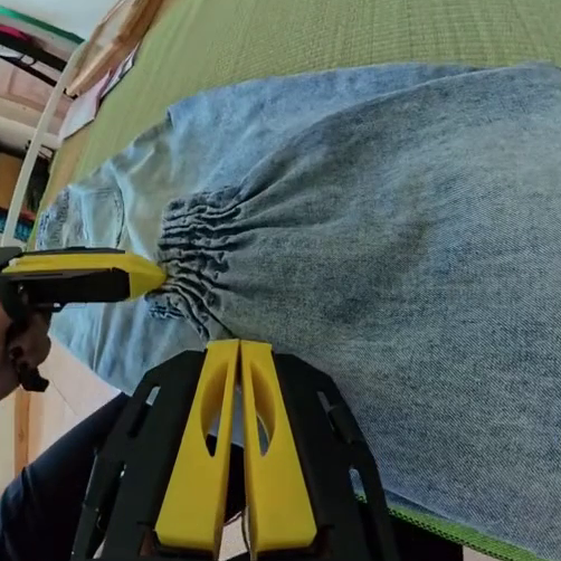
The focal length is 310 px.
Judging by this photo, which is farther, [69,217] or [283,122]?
[69,217]

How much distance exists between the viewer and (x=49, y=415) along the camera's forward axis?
176.4 centimetres

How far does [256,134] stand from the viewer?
242mm

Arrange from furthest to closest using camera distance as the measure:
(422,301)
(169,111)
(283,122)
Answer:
(169,111) → (283,122) → (422,301)

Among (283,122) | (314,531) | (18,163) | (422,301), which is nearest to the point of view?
(314,531)

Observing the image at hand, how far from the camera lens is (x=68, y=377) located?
1.648m

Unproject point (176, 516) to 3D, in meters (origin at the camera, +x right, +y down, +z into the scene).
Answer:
(-0.021, 0.049, 0.050)

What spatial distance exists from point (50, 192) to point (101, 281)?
723mm

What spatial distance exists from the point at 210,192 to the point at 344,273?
0.119 meters

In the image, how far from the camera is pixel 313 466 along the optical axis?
0.218 feet

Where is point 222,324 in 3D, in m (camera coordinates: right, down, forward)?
(-0.035, 0.026, 0.186)

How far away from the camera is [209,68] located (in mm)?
348

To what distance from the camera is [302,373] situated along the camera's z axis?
0.325 ft

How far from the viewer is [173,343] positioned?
22.0cm

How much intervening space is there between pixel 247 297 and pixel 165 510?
13.4 centimetres

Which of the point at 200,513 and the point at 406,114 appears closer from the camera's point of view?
the point at 200,513

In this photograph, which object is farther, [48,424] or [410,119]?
[48,424]

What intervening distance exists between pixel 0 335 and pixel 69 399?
76.32 inches

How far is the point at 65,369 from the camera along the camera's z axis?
5.572ft

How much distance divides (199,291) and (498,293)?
6.59 inches

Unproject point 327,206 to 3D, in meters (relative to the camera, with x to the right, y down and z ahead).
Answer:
(0.026, -0.040, 0.171)

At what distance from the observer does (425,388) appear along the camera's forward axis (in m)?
0.119

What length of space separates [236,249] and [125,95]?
0.533 meters
